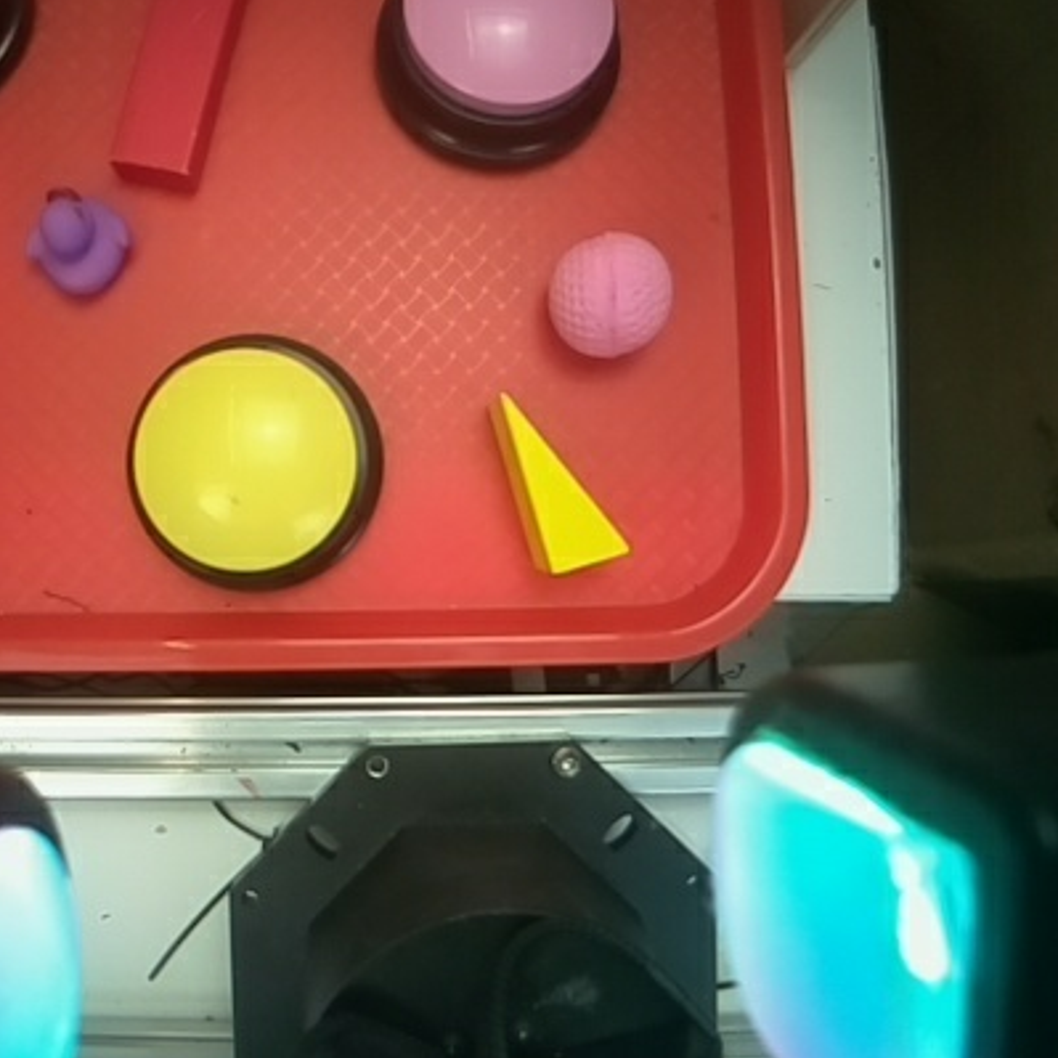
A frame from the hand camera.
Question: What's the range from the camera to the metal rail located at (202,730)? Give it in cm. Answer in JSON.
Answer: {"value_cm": 30.1}

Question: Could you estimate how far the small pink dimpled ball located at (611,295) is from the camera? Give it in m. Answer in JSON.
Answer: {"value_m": 0.276}

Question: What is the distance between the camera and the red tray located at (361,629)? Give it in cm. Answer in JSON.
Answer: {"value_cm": 29.9}

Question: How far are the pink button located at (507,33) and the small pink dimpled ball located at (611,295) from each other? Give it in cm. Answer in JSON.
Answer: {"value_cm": 9.3}

